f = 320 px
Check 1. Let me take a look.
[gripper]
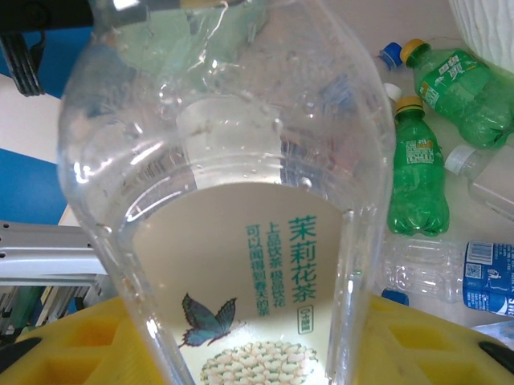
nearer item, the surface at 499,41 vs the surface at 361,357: surface at 361,357
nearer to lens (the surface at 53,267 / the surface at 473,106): surface at 473,106
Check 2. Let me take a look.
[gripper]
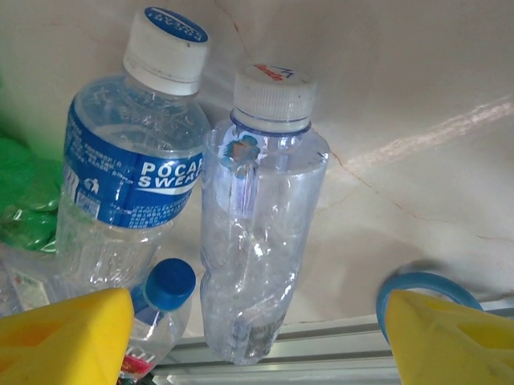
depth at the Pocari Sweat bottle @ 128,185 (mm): 132
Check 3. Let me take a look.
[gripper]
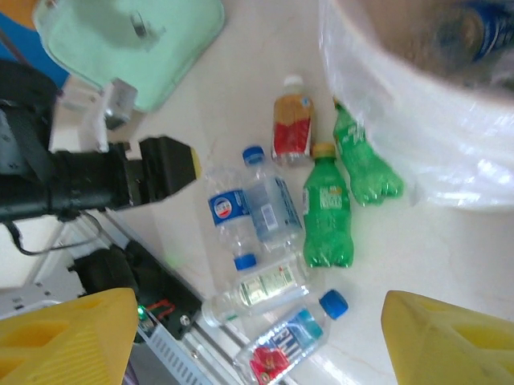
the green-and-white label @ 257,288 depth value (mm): 398
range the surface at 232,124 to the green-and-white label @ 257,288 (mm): 284
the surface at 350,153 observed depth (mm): 390
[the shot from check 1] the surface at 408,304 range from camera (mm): 331
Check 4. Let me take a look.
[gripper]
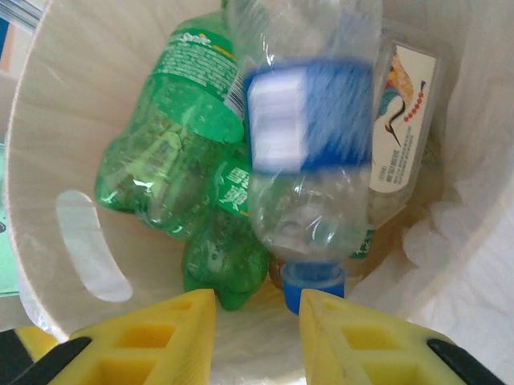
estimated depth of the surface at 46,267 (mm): 166
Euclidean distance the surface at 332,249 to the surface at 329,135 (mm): 44
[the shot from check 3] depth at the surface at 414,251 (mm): 382
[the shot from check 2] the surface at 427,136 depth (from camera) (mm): 143
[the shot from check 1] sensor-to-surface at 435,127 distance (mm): 374
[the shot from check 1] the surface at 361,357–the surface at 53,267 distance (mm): 401
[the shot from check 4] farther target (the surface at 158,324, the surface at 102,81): surface at 102,81
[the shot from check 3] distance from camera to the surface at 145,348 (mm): 525
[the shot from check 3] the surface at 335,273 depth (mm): 417
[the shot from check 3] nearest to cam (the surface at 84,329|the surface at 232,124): surface at 84,329
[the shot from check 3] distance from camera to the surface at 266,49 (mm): 548
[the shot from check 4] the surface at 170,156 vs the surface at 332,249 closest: surface at 332,249
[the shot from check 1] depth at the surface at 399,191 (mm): 335
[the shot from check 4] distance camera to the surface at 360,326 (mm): 71
